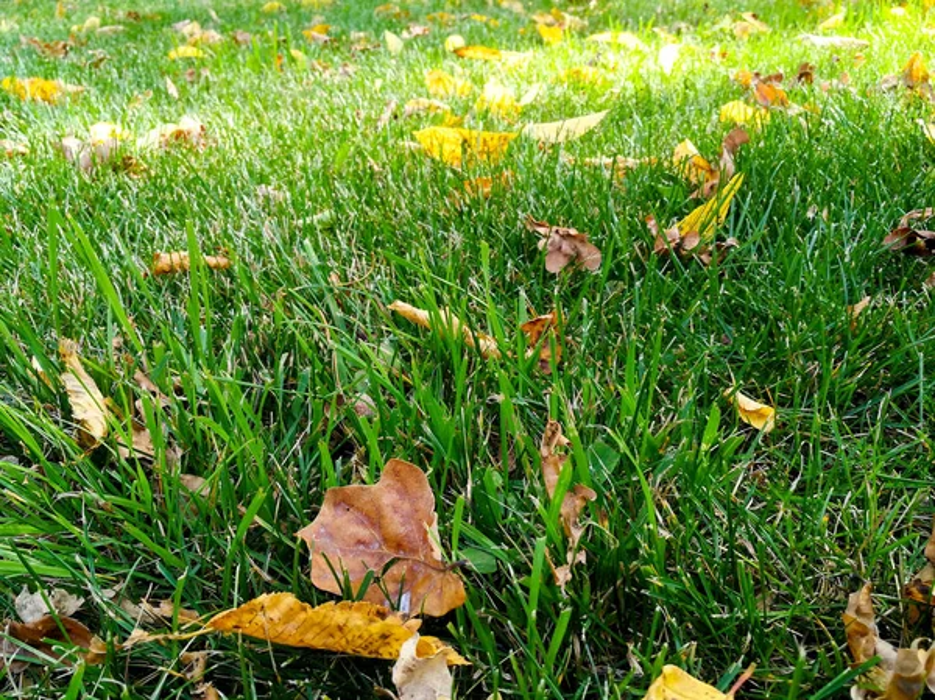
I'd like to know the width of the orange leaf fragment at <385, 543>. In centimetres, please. 6.7 cm
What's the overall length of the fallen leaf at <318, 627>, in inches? 4.6 in
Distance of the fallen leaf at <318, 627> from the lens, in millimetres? 398 mm
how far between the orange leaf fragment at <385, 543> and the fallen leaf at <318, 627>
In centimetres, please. 5.0 cm
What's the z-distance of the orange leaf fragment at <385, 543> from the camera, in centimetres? 43.7 cm
